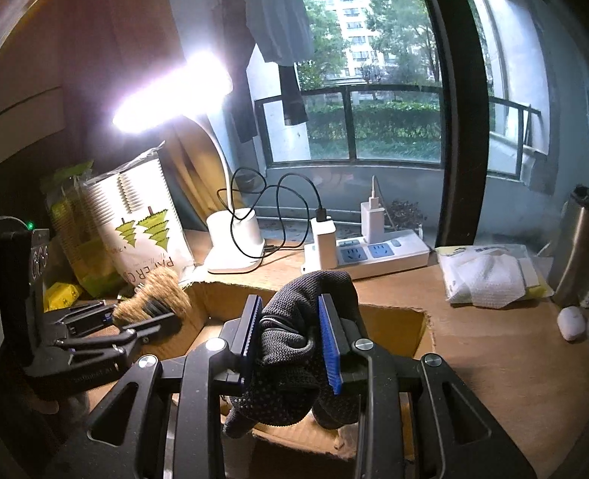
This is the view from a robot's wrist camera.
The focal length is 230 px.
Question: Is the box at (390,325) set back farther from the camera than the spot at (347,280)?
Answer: yes

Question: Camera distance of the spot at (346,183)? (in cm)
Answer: Maybe 46.4 centimetres.

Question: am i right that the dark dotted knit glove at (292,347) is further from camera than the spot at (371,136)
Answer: no

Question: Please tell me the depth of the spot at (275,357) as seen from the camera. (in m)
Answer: Maybe 0.086 metres.

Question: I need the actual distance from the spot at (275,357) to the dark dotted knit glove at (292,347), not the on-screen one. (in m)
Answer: I get 0.010 metres.

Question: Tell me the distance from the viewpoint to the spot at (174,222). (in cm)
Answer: I'd say 32.9 centimetres.

